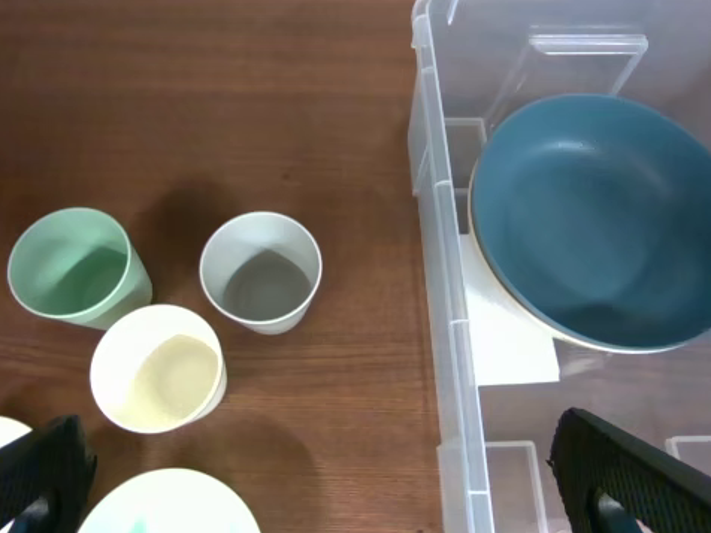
camera depth of point [629, 326]: 37cm
estimated 3D distance, point [459, 55] to point [677, 335]: 26cm
far object point [502, 305] vs point [677, 335]: point [502, 305]
point [702, 491] camera depth: 6cm
more remote of point [556, 239] and point [50, 266]: point [556, 239]
Euclidean distance point [556, 239] to point [502, 305]: 7cm
camera range to point [459, 55]: 38cm
